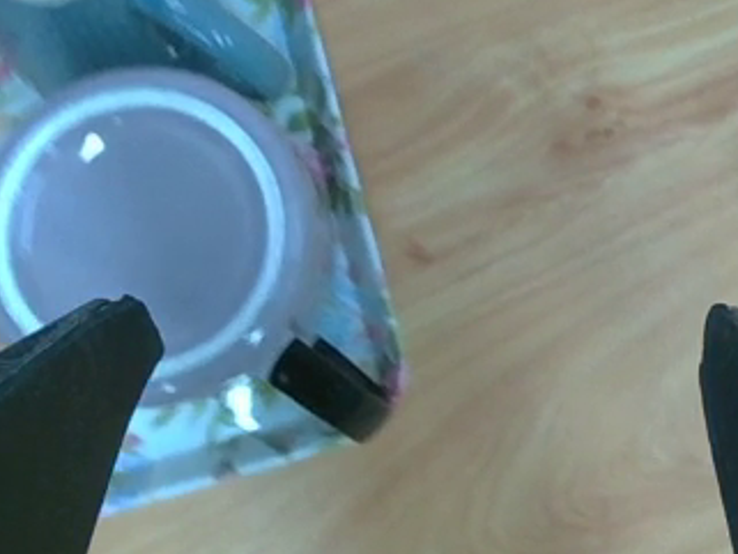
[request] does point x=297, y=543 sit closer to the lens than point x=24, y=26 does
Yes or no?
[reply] No
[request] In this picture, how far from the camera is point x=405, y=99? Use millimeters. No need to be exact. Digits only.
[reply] 330
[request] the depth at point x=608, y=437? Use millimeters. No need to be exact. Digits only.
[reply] 325
